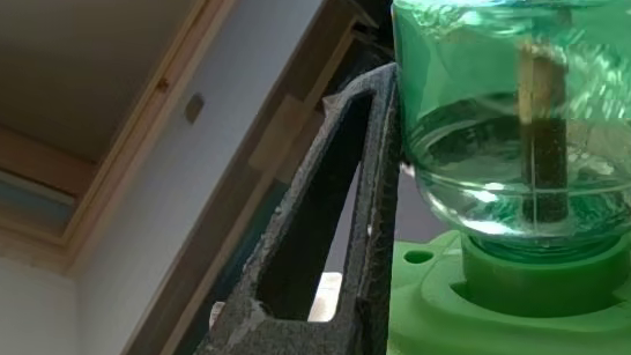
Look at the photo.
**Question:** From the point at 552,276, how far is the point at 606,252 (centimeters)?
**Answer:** My estimate is 1.0 cm.

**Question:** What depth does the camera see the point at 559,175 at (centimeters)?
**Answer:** It's about 10.4 cm away.

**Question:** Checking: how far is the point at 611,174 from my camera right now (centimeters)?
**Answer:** It's 10.4 cm away.

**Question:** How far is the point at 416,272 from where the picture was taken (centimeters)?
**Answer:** That's 12.8 cm.

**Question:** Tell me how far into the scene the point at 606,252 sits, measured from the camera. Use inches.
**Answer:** Roughly 4.4 in from the viewpoint.

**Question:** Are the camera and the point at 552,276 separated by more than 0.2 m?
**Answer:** No.

